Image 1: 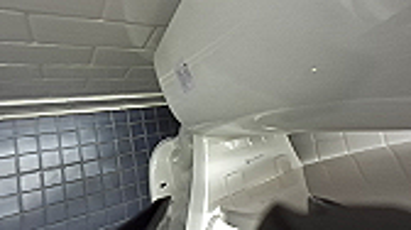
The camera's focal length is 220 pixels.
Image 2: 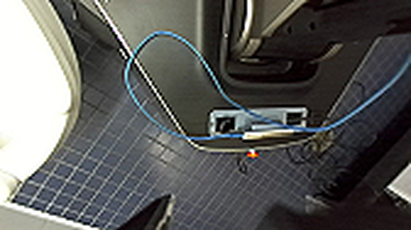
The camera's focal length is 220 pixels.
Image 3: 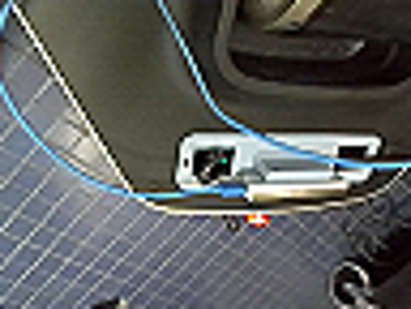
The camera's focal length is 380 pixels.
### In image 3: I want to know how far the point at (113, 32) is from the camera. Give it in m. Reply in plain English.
Depth: 0.281 m.

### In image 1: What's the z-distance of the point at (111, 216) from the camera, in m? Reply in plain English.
0.700 m from the camera.

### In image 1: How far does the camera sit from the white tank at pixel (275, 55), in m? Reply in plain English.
Close to 0.173 m.

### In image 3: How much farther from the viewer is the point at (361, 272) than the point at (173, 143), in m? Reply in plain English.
It's 0.795 m farther away.

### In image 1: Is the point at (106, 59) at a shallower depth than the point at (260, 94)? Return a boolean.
False

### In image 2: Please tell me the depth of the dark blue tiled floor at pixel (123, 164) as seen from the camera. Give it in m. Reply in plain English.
Roughly 0.732 m from the viewpoint.

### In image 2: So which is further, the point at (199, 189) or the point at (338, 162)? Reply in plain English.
The point at (338, 162) is farther.

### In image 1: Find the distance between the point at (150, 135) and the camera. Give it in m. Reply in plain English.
Roughly 0.815 m.

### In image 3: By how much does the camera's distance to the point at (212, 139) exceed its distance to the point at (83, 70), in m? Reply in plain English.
Close to 0.060 m.

